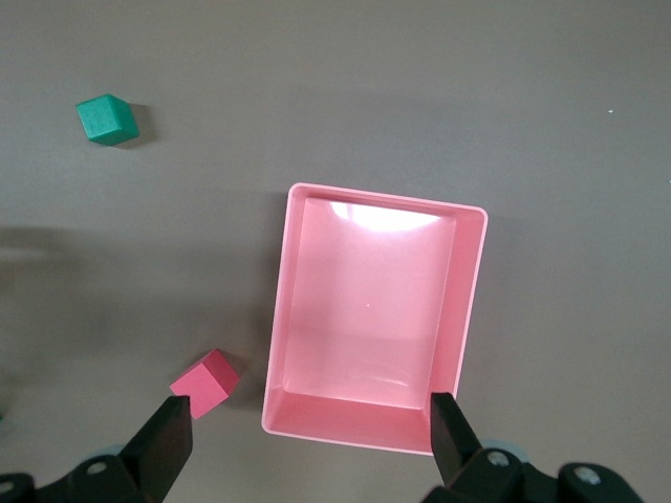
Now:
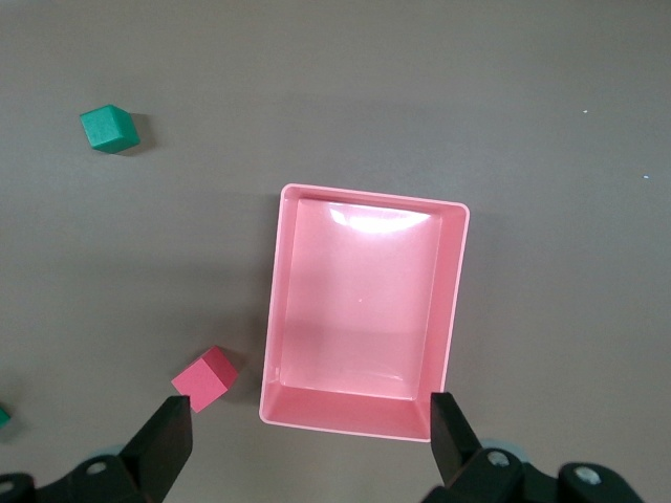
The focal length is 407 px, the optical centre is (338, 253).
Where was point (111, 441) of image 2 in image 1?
[109, 443]
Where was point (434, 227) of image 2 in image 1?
[447, 231]
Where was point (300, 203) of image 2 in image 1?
[308, 203]
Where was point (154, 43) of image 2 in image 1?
[156, 29]
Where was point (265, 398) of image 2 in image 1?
[268, 405]
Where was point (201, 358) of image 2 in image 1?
[201, 362]
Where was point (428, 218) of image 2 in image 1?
[440, 220]
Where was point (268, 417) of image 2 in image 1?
[270, 426]
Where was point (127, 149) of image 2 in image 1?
[125, 141]
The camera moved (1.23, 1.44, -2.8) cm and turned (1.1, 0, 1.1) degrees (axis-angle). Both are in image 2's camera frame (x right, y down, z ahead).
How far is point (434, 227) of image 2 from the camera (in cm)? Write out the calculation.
Same point in image 1: (447, 231)
Lens distortion: small
Corrected for the turn = (447, 231) rotated by (-1.1, 0, -1.1) degrees = (447, 237)
Parallax in x = 447 - 434 = 13 px
Pixels from centre = 447 - 338 = 109 px
Depth = (focal length * move right - pixels from centre * move ahead) / parallax = (407 * 1.23 - 109 * (-2.8)) / 13 = (500.61 - (-305.2)) / 13 = 805.81 / 13 = 62.0 cm
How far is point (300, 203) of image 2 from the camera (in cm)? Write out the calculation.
Same point in image 1: (308, 203)
Lens distortion: small
Corrected for the turn = (308, 203) rotated by (-1.1, 0, -1.1) degrees = (307, 211)
Parallax in y = 211 - 203 = 8 px, too small to triangulate
Estimated depth ≈ 61.1 cm
